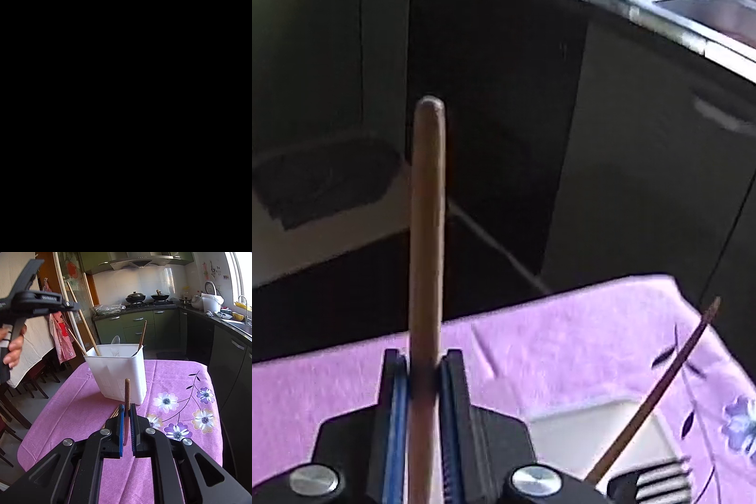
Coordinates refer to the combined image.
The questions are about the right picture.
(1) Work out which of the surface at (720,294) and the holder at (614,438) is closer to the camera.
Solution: The holder at (614,438).
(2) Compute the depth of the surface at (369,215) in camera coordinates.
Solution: 1694 millimeters.
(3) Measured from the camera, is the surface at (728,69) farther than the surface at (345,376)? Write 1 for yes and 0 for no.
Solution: 1
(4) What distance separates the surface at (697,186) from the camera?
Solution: 961 millimeters.
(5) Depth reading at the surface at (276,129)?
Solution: 1723 millimeters.
